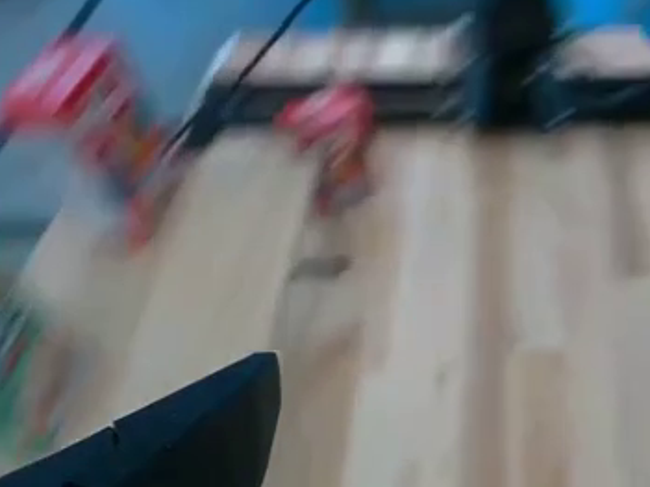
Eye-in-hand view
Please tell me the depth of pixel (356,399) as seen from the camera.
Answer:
About 0.509 m.
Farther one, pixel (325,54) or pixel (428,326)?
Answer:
Pixel (325,54).
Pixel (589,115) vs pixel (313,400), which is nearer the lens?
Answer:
Pixel (313,400).
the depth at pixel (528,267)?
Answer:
About 0.558 m.
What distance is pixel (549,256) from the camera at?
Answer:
About 0.561 m.
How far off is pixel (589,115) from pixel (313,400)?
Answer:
About 0.450 m.
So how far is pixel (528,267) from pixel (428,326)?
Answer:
About 0.116 m.
